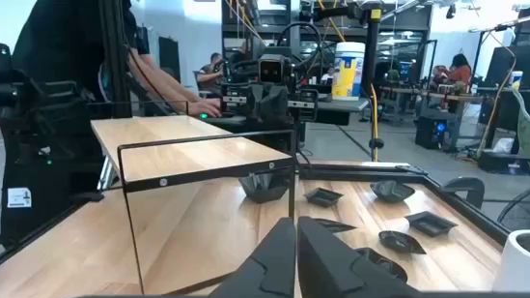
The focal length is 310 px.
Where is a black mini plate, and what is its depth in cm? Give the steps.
Location: (397, 240)
Opposite edges: (381, 240), (419, 243)
Size in pixels = √((419 − 381)² + (243 − 240)²) = 38 px
True size ≈ 5.4 cm
Depth = focal length × true size ÷ size in pixels = 310 × 5.4 ÷ 38 = 44.1 cm
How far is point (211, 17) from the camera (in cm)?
516.0
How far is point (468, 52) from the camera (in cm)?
474.2
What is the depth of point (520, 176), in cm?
371.0
